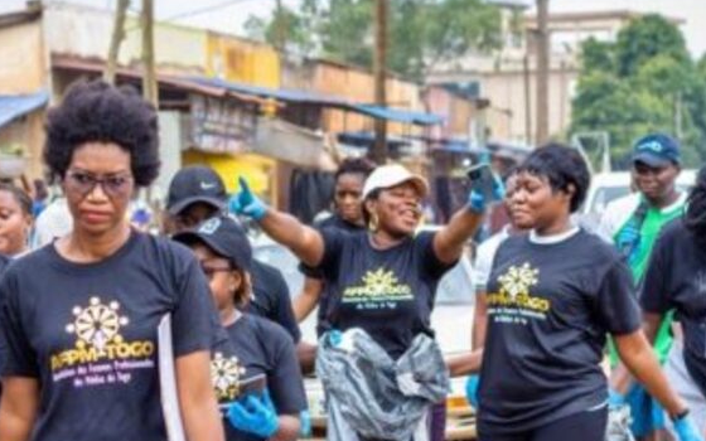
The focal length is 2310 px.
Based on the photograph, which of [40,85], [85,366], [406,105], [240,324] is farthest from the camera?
[406,105]

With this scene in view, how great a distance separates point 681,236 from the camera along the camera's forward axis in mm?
9816

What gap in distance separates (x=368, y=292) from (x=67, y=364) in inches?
148

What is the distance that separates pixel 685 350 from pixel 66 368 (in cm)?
436

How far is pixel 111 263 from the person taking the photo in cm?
613

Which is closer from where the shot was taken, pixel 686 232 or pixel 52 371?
pixel 52 371

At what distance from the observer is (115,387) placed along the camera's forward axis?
6.04 meters

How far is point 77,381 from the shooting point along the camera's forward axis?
19.8 feet

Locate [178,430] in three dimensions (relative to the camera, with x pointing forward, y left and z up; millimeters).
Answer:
(6062, 459, -553)

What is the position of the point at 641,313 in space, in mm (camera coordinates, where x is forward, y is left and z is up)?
(9137, -1128, -364)

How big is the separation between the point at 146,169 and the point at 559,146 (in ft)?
9.64

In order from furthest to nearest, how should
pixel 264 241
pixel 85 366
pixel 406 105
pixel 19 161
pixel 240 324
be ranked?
pixel 406 105 > pixel 19 161 > pixel 264 241 > pixel 240 324 > pixel 85 366

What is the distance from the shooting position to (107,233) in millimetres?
6122

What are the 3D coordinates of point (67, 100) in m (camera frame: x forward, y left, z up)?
(6.31, 0.78, 0.33)

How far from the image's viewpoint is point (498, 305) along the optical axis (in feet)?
29.1

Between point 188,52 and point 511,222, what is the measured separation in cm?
3614

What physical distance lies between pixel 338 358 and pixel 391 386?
0.25m

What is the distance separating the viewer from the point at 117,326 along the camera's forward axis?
6032 mm

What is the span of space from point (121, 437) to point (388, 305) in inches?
147

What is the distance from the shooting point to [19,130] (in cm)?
3549

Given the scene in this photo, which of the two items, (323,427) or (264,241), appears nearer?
(323,427)

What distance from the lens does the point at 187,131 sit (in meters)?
38.1

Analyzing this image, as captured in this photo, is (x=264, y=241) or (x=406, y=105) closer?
(x=264, y=241)
